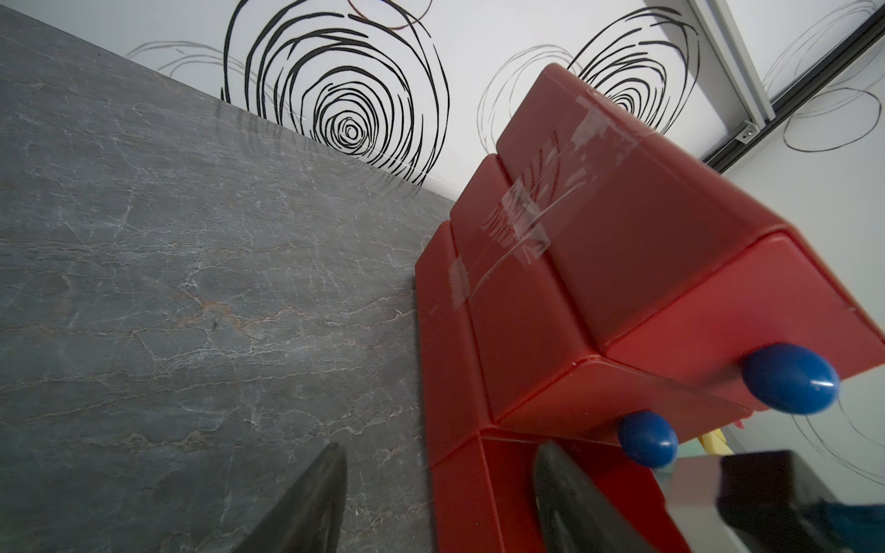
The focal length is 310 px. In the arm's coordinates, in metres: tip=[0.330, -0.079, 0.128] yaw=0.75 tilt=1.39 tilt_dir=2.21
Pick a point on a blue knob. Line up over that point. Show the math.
Blue knob: at (791, 379)
Going straight down, the gripper lands at: (313, 547)
Gap right in the picture ≈ 0.137 m
Gap up in the picture ≈ 0.036 m
Picture right, in the arm's axes = (cos(yaw), sin(yaw)) = (cos(0.75), sin(0.75)) = (0.732, 0.682)
Picture up, in the arm's axes = (-sin(yaw), cos(yaw)) = (-0.682, 0.732)
Move = gap right * picture right + gap up * picture up = 0.137 * (0.732, 0.682) + 0.036 * (-0.682, 0.732) = (0.076, 0.120) m
New position = tip + move = (0.330, -0.079) + (0.076, 0.120) = (0.406, 0.041) m
Distance to move = sqrt(0.076^2 + 0.120^2) = 0.142 m
Lined up before the move (within 0.02 m)? 0.142 >= 0.02, so no
